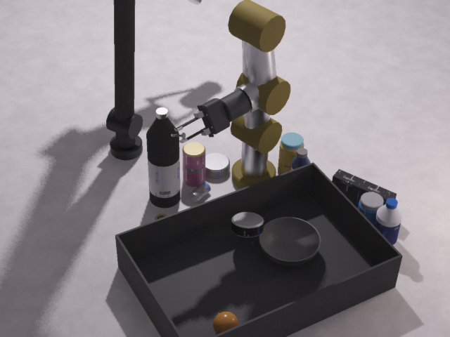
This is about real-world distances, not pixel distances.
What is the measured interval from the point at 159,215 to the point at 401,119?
2.896ft

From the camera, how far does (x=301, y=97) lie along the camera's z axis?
2793 millimetres

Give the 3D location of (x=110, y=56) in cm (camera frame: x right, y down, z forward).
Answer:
(-39.7, -39.0, 294.8)

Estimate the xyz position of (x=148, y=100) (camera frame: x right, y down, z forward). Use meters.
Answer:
(-0.251, -0.223, 2.765)

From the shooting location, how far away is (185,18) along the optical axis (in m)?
3.144

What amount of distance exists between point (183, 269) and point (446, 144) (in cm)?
95.5

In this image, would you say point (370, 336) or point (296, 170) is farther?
point (296, 170)

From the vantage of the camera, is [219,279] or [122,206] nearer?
[219,279]

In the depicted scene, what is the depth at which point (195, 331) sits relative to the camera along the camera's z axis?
2.064 m

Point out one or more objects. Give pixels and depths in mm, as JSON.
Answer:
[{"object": "bottle", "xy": [389, 220], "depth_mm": 2215}, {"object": "can", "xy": [193, 163], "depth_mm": 2391}]

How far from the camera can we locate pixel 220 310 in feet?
6.937

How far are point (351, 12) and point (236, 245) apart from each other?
4.249 feet

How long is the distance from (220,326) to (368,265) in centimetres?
46.5

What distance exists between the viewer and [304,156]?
2.370 metres

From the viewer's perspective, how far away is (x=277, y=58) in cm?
295.9

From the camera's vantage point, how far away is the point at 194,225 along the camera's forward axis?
2.265 metres

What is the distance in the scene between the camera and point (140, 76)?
2.861 meters
